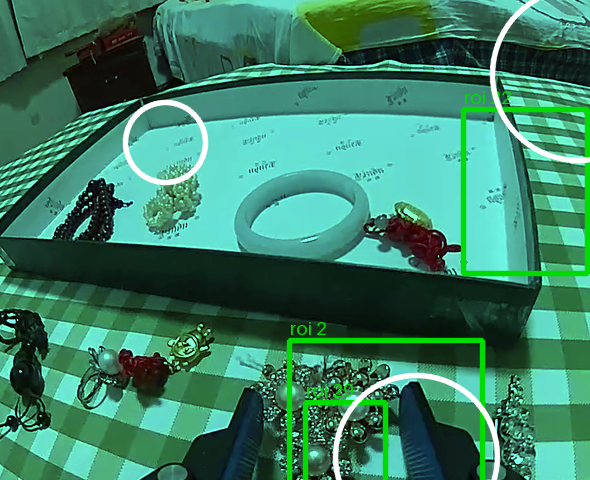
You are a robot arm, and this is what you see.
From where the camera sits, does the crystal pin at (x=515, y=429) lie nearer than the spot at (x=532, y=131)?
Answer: Yes
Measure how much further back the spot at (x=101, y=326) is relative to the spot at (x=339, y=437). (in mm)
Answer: 71 millimeters
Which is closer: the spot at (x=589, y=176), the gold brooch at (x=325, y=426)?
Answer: The gold brooch at (x=325, y=426)
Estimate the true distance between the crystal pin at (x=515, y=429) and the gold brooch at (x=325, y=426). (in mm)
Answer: 60 millimeters
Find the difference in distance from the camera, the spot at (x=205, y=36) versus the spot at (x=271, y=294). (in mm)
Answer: 817 millimeters
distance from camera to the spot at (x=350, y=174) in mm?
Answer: 235 millimeters
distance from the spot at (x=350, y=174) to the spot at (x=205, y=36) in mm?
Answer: 945 millimeters
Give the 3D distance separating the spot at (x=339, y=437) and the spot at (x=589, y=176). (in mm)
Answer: 223 millimeters
